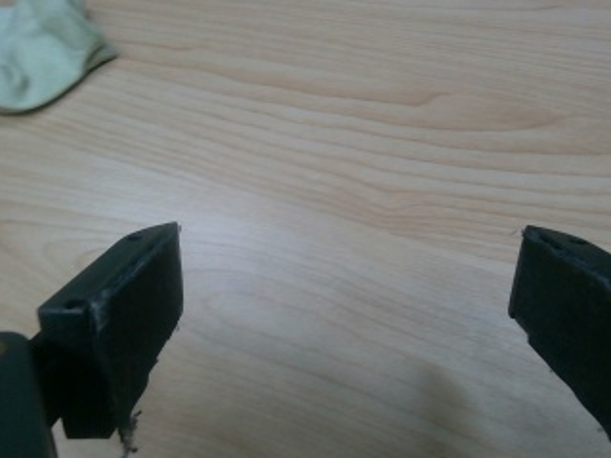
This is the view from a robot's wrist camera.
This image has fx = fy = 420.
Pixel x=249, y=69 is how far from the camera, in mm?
Somewhere near 211 mm.
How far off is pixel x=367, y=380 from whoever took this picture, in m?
0.120 m or so.
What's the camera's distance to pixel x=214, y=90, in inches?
8.0 in from the camera.
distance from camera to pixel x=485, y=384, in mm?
Around 118 mm.
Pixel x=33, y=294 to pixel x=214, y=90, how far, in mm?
That's roughly 120 mm.
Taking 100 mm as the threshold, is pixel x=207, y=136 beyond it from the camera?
yes
